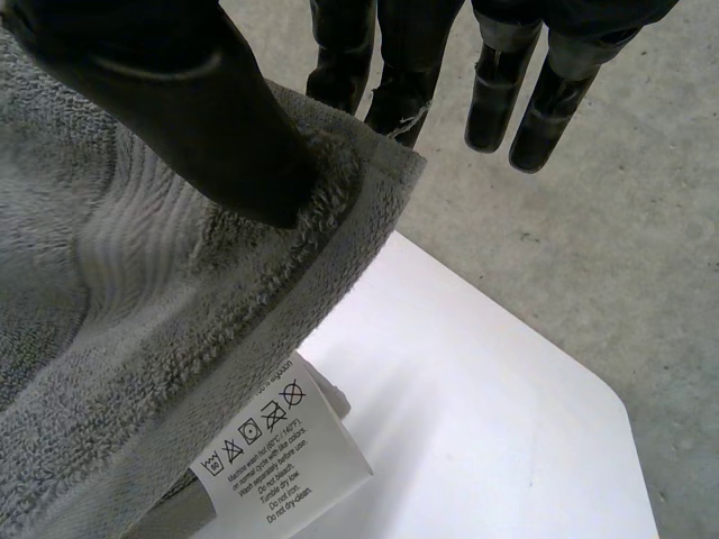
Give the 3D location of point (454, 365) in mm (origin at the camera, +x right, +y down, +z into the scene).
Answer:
(113, 114, 506)

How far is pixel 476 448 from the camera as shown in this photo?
0.428 m

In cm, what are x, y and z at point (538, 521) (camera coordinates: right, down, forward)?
(16.7, 23.3, 40.0)

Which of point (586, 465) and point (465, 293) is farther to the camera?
point (465, 293)

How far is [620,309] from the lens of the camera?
1.988ft

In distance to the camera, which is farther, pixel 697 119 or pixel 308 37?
pixel 308 37

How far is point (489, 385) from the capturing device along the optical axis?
0.510 m

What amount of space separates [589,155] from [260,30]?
0.552 meters

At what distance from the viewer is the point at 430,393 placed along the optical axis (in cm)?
45.3

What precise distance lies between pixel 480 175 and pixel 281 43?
393 millimetres

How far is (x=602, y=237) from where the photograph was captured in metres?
0.595

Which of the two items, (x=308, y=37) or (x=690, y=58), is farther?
(x=308, y=37)

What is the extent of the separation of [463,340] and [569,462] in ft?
0.563

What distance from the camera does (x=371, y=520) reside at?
32.7 cm

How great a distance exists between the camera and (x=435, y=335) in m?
0.533

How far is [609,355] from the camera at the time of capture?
62.5 centimetres

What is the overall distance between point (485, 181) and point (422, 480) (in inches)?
16.78
